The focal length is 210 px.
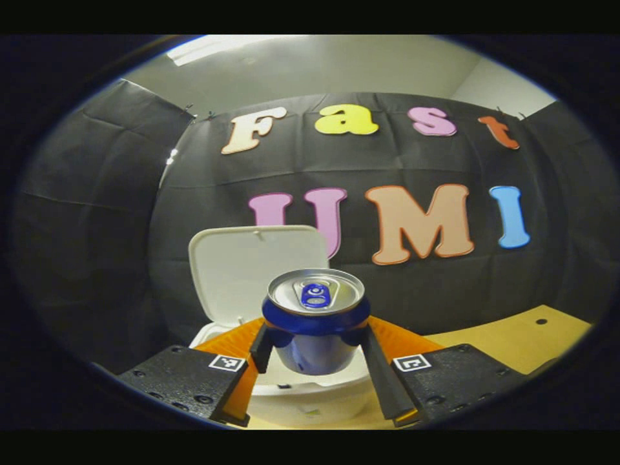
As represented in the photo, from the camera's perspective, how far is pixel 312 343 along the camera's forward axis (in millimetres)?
100

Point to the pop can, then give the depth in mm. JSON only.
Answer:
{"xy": [315, 323], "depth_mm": 99}

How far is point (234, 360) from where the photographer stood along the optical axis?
7.4cm

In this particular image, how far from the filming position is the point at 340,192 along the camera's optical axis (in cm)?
59.5

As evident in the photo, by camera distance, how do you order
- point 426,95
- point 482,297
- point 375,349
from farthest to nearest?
point 426,95, point 482,297, point 375,349

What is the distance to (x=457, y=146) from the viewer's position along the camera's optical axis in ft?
1.706

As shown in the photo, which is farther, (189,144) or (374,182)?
(189,144)

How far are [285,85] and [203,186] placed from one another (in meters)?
1.288

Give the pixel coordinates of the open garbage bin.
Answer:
(307, 394)

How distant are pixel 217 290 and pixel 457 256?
63.5cm

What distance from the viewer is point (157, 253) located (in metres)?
0.672

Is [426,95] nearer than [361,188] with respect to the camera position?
No

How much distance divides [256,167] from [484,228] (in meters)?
0.815

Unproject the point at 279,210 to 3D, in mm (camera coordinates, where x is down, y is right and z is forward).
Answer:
(-80, -96, 640)

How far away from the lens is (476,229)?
0.482m

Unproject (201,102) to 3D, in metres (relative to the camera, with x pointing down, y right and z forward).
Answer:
(-1.494, -1.127, 1.439)

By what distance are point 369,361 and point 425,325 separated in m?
0.637

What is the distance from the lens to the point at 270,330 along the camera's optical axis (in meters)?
0.114

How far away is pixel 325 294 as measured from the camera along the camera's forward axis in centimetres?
11.6
